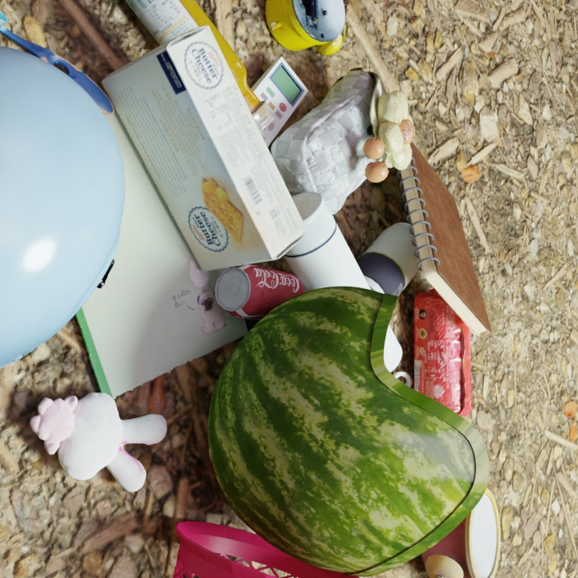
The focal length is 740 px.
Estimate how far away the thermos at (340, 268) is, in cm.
81.1
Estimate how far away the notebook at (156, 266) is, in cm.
69.6
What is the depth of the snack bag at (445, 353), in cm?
94.3
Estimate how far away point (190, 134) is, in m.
0.651
